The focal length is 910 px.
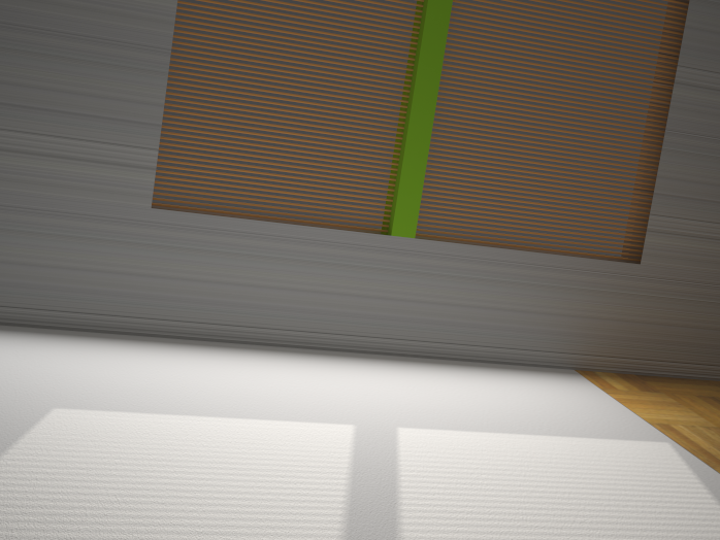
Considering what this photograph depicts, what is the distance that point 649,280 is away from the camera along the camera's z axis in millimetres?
5351

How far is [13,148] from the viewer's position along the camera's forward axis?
441cm

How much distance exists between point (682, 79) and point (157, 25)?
2.93 metres

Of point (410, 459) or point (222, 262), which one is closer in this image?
point (410, 459)

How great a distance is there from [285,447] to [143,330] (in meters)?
1.47

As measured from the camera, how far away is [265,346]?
4.89 m

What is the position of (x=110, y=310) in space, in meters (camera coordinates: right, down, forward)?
(-1.26, 0.20, 4.68)

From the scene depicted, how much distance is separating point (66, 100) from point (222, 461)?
206cm

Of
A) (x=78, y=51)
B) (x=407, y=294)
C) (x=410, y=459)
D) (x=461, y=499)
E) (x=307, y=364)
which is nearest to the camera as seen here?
(x=461, y=499)

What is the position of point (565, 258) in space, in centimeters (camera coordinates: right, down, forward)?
(118, -7, 520)

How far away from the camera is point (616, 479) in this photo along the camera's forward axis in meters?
3.76

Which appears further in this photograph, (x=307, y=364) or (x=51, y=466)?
(x=307, y=364)

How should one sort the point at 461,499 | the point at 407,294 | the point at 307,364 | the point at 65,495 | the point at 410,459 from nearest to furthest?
the point at 65,495 → the point at 461,499 → the point at 410,459 → the point at 307,364 → the point at 407,294

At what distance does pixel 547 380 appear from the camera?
16.6 feet

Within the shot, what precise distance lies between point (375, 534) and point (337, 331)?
2.06m

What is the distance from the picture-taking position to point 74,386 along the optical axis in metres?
3.90

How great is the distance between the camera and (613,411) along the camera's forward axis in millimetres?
4668

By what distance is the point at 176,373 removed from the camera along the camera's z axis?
13.9 ft

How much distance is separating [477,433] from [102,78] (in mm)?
2448

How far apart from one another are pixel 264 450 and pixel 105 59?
2.12 m

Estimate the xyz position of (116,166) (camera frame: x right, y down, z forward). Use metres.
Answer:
(-1.21, -0.52, 4.53)

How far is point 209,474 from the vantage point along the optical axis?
3250mm
